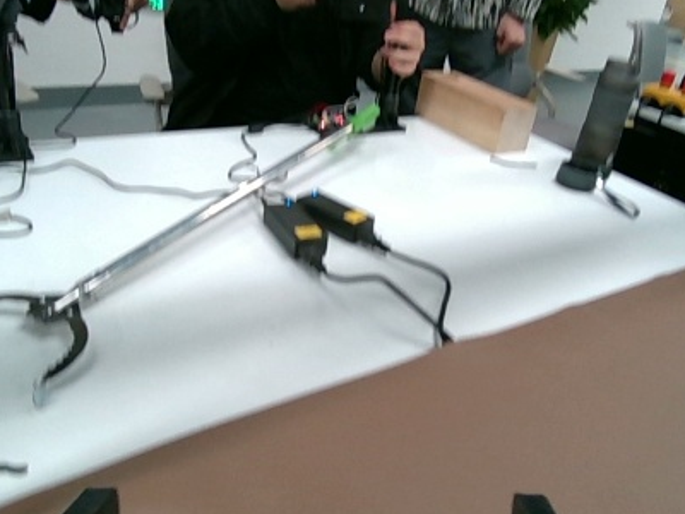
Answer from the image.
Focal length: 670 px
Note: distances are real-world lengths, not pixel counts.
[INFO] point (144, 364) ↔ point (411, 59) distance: 34.5 inches
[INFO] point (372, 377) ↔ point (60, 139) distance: 27.5 inches
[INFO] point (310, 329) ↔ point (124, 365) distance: 7.3 inches
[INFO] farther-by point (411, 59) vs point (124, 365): 26.6 inches
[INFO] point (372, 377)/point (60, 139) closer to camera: point (372, 377)
